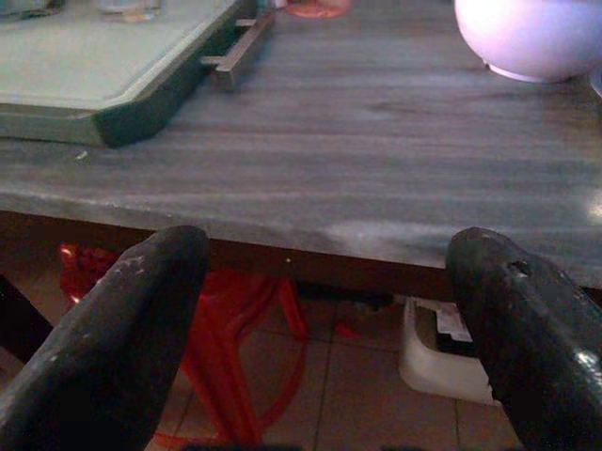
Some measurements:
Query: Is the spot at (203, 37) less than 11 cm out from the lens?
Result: no
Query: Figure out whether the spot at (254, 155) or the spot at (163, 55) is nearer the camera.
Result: the spot at (254, 155)
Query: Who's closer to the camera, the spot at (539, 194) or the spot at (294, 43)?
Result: the spot at (539, 194)
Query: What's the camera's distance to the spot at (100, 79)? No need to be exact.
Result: 22 cm
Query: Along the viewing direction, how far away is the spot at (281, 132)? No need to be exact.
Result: 22 cm
